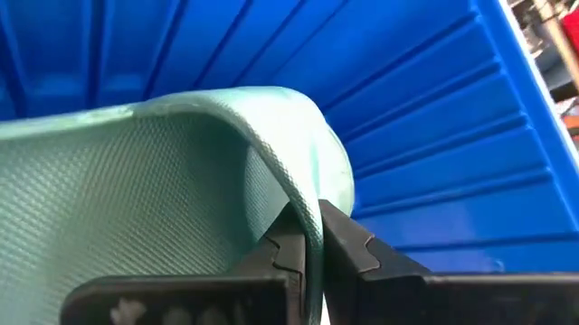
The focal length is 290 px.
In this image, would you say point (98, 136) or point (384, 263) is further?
point (98, 136)

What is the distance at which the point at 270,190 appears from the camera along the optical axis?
0.467 ft

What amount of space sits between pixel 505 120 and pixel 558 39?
248.2 cm

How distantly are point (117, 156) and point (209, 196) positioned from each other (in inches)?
1.60

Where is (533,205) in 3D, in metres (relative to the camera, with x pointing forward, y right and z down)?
(0.155, 0.130, 0.024)

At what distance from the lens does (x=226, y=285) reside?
0.035 meters

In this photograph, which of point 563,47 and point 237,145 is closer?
point 237,145

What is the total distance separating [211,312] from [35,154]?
104 mm

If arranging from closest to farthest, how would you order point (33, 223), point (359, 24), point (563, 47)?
point (33, 223) < point (359, 24) < point (563, 47)

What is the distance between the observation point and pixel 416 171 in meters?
0.198

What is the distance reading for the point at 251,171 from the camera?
5.47 inches

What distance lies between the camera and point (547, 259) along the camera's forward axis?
0.155 m

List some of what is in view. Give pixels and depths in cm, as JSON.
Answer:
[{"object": "green slide", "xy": [136, 199], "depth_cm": 11.9}]

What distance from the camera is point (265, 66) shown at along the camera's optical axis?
0.669 ft

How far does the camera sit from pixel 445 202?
0.617 ft

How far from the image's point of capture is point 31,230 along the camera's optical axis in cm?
10.3

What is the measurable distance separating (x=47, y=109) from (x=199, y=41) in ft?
0.301

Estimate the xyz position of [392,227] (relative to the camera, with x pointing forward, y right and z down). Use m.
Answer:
(0.222, 0.079, 0.051)
